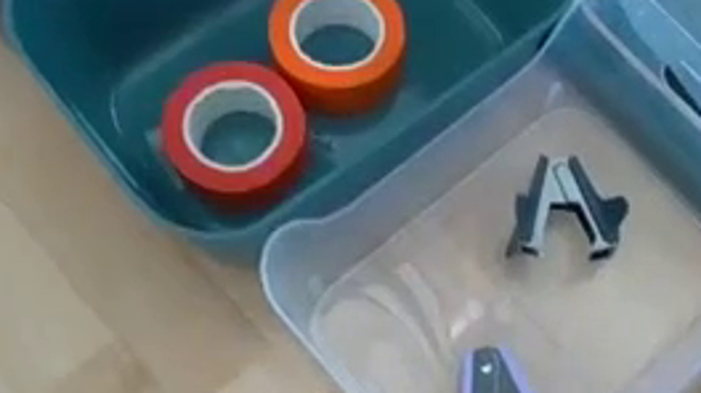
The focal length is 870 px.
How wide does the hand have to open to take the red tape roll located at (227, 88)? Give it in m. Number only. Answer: 0.062
